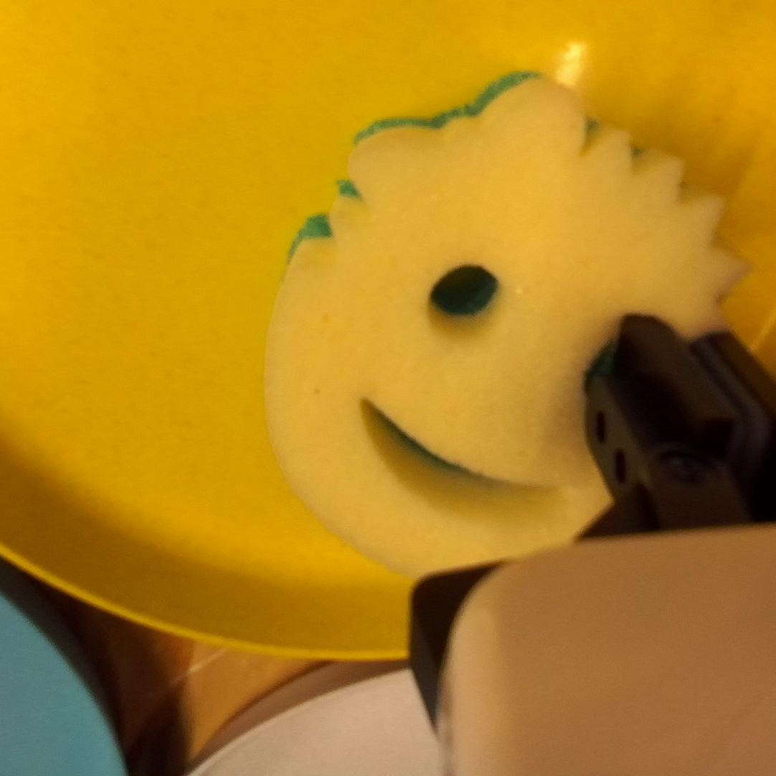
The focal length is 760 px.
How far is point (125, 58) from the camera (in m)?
0.157
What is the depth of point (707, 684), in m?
0.064
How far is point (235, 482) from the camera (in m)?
0.204
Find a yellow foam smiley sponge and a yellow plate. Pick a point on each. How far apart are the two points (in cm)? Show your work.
Yellow foam smiley sponge: pixel (513, 230), depth ≈ 14.2 cm
Yellow plate: pixel (19, 179), depth ≈ 16.7 cm
Difference across the image ≈ 10.4 cm
Depth difference = 16.7 − 14.2 = 2.5 cm
Total distance = √(difference across the image² + depth difference²) = √(10.4² + 2.5²) = 10.7 cm
